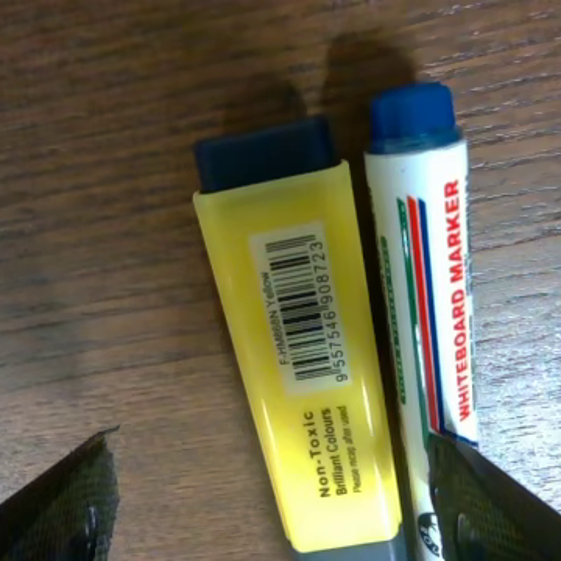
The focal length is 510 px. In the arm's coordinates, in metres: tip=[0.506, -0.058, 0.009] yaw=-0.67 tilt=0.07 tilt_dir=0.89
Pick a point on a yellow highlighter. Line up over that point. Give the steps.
Yellow highlighter: pixel (290, 359)
Where the gripper would land: (276, 458)
Offset right in the picture ≈ 0.003 m
Offset up in the picture ≈ 0.022 m
Picture right, in the arm's axes = (cos(yaw), sin(yaw)) = (cos(-0.67), sin(-0.67)) = (0.784, -0.621)
Picture up, in the arm's axes = (-sin(yaw), cos(yaw)) = (0.621, 0.784)
Move = offset right * picture right + offset up * picture up = 0.003 * (0.784, -0.621) + 0.022 * (0.621, 0.784) = (0.016, 0.015) m
Target = tip + move = (0.506, -0.058) + (0.016, 0.015) = (0.522, -0.043) m
Length of the move = sqrt(0.016^2 + 0.015^2) = 0.022 m
Lined up before the move (within 0.02 m)? 0.022 >= 0.02, so no
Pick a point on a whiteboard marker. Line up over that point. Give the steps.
Whiteboard marker: pixel (430, 312)
Where the gripper would land: (276, 458)
Offset right in the picture ≈ 0.026 m
Offset up in the picture ≈ 0.031 m
Picture right, in the arm's axes = (cos(yaw), sin(yaw)) = (cos(-0.67), sin(-0.67)) = (0.784, -0.621)
Picture up, in the arm's axes = (-sin(yaw), cos(yaw)) = (0.621, 0.784)
Move = offset right * picture right + offset up * picture up = 0.026 * (0.784, -0.621) + 0.031 * (0.621, 0.784) = (0.040, 0.008) m
Target = tip + move = (0.506, -0.058) + (0.040, 0.008) = (0.546, -0.050) m
Length of the move = sqrt(0.040^2 + 0.008^2) = 0.041 m
Lined up before the move (within 0.02 m)? 0.041 >= 0.02, so no
